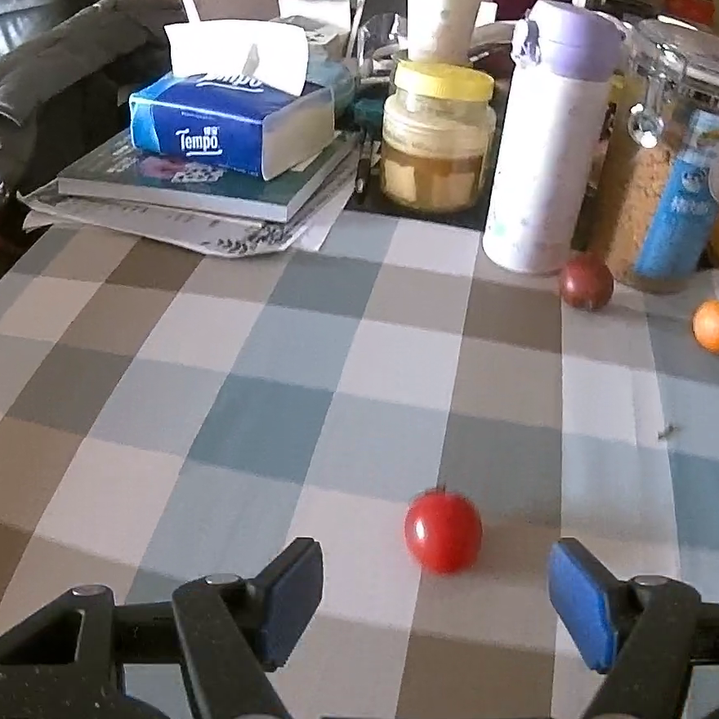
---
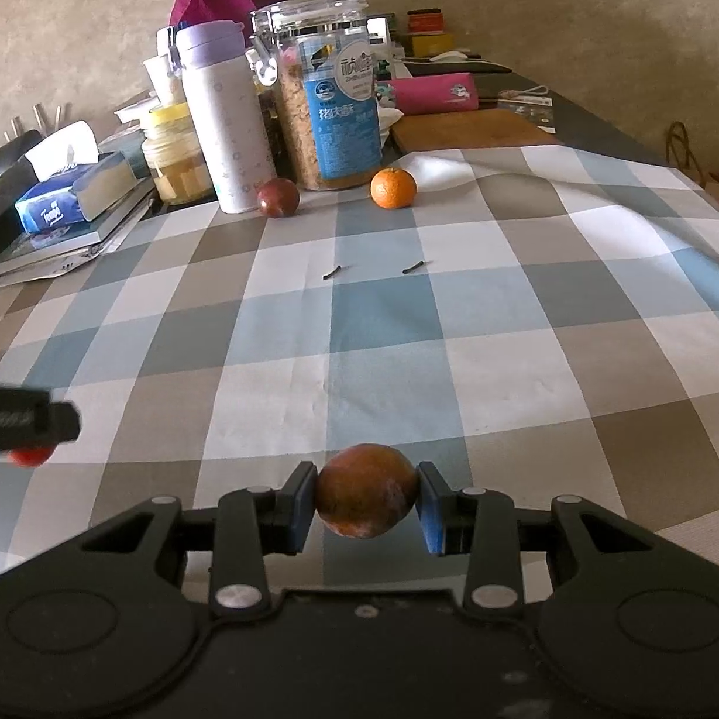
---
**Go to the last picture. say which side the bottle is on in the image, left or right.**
Left.

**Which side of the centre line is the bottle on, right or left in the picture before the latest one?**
Right.

